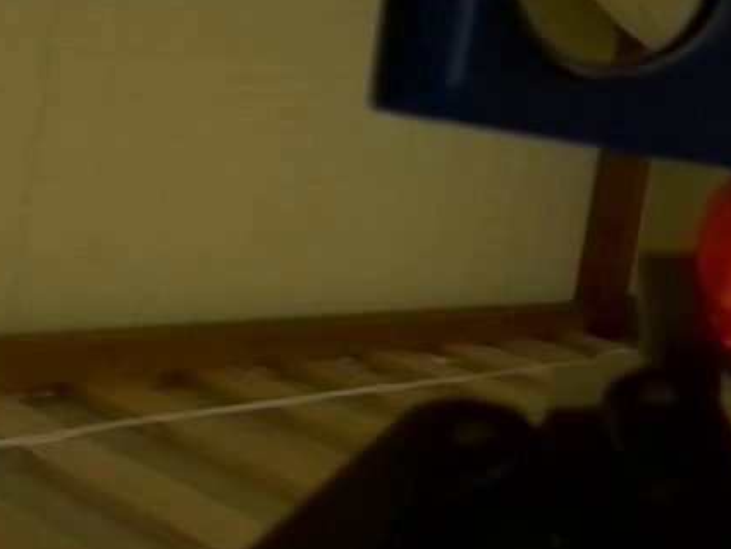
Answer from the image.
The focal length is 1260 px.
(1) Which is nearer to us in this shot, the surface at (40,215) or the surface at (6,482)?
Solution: The surface at (6,482).
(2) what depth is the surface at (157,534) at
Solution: Roughly 1.06 m.
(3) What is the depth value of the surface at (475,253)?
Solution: Roughly 1.95 m.
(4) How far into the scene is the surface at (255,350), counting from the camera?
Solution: Roughly 1.60 m.
